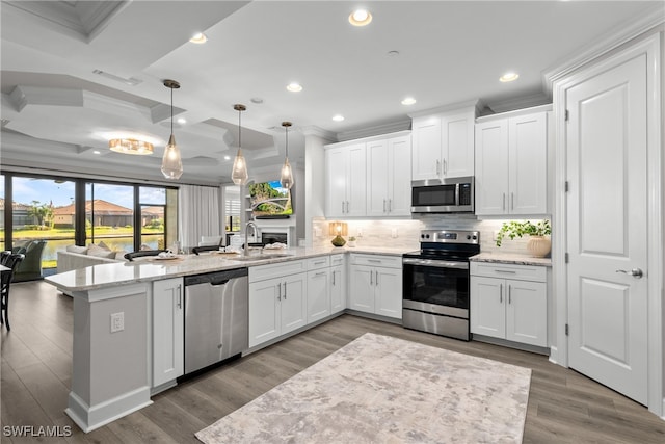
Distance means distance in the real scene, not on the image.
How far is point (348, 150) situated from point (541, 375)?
11.7ft

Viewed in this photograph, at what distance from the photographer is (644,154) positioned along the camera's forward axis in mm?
2297

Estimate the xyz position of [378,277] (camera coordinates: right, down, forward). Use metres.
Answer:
(0.62, 0.73, 4.22)

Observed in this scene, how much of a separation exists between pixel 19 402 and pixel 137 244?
23.6 feet

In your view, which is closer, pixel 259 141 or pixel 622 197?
pixel 622 197

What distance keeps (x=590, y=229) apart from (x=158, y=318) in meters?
3.58

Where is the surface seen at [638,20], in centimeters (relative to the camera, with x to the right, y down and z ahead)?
(215, -142, 223)

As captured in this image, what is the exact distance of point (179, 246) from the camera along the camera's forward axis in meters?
3.41

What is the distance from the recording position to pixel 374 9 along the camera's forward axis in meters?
2.13

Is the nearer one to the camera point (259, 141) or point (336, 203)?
point (336, 203)

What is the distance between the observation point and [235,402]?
232cm

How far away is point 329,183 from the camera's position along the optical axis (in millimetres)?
5043

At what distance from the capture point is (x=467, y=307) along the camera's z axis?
139 inches

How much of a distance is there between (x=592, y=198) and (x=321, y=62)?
2.60 meters

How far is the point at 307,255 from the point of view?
3.81 meters

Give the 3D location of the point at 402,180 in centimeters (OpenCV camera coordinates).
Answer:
(97, -57, 437)

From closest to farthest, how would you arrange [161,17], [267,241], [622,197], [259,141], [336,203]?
1. [161,17]
2. [622,197]
3. [336,203]
4. [259,141]
5. [267,241]

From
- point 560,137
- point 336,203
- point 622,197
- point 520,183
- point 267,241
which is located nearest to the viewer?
point 622,197

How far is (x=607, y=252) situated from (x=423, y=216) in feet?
6.78

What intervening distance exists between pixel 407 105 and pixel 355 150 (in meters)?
1.09

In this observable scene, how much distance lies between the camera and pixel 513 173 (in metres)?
3.53

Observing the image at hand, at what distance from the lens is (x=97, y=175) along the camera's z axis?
25.2 feet
